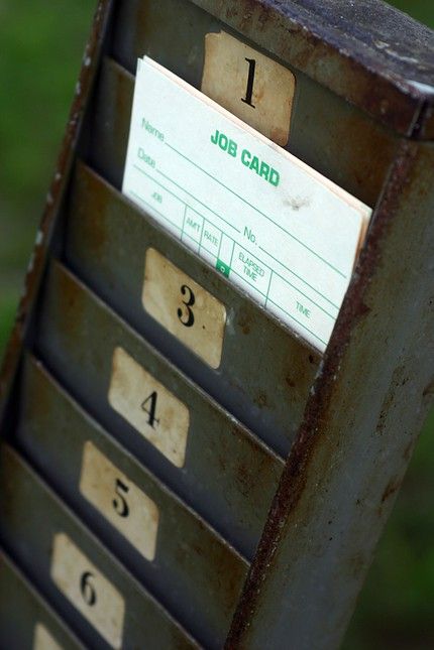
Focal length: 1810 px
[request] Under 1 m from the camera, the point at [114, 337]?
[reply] Yes.
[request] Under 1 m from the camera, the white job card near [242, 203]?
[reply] Yes.
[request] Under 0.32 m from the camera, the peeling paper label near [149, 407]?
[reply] No.
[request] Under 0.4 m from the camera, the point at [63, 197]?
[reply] No.
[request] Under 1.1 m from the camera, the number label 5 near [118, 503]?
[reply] Yes.
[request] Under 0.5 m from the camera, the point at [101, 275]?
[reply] No.
